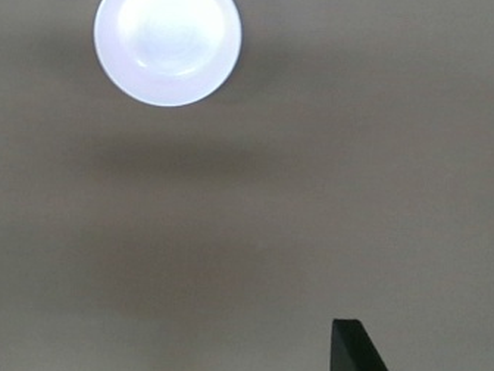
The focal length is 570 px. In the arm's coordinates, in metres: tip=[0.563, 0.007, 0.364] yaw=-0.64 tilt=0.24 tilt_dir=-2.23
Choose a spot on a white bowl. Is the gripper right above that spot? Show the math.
White bowl: at (165, 33)
Where the gripper would land: (190, 51)
Error right in the picture ≈ -0.022 m
Error up in the picture ≈ 0.017 m
Picture right, in the arm's axes = (cos(yaw), sin(yaw)) = (cos(-0.64), sin(-0.64)) = (0.802, -0.597)
Picture up, in the arm's axes = (-sin(yaw), cos(yaw)) = (0.597, 0.802)
Move = error right * picture right + error up * picture up = -0.022 * (0.802, -0.597) + 0.017 * (0.597, 0.802) = (-0.007, 0.027) m
Goal = tip + move = (0.563, 0.007) + (-0.007, 0.027) = (0.556, 0.034) m
Distance to move = sqrt((-0.007)^2 + 0.027^2) = 0.028 m
Lined up (within 0.02 m)? 0.028 >= 0.02, so no
